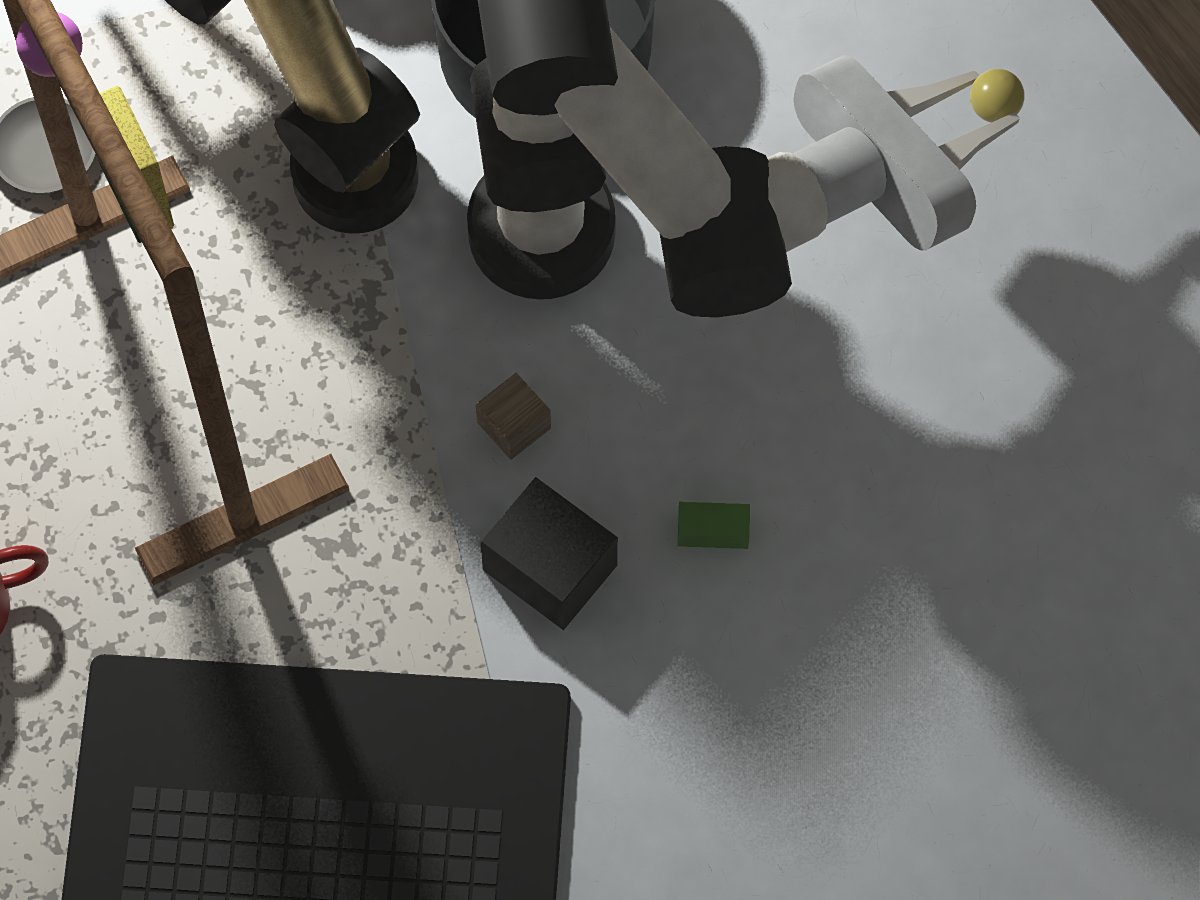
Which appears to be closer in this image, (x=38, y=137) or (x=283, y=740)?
(x=283, y=740)

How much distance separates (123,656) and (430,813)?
25.3 cm

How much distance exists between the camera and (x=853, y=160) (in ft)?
8.636

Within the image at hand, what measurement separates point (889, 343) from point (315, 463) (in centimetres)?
43.9

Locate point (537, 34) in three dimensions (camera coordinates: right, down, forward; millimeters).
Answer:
(-41, -275, 2469)

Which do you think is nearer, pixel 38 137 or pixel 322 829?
pixel 322 829

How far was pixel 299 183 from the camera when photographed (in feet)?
9.214

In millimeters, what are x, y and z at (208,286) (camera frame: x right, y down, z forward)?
(-296, -123, 2816)

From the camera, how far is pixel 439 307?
2.811 metres

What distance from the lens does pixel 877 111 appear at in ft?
8.730

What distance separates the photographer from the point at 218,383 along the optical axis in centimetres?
248.4

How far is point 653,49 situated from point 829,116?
253 mm

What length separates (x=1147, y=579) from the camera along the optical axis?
2.732 m

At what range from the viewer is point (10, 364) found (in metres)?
2.793

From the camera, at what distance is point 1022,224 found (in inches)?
111.60

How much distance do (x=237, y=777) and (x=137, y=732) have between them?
3.16 inches
